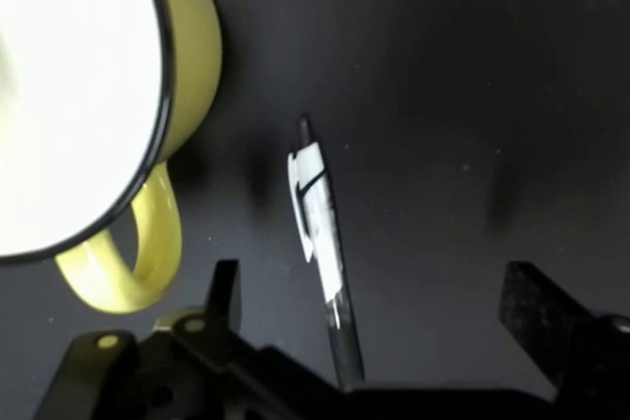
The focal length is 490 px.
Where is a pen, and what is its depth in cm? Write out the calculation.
Pixel: (327, 252)
Opposite edges: (304, 257), (341, 249)
Apparent size = √((341 - 304)² + (257 - 249)²) = 38 px
Actual size ≈ 1.6 cm
Distance = focal length × actual size / apparent size = 490 × 1.6 / 38 = 20.6 cm
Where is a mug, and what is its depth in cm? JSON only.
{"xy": [193, 64], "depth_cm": 13.7}
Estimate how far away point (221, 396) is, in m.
0.098
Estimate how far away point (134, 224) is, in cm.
20.4
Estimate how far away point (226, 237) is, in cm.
20.3
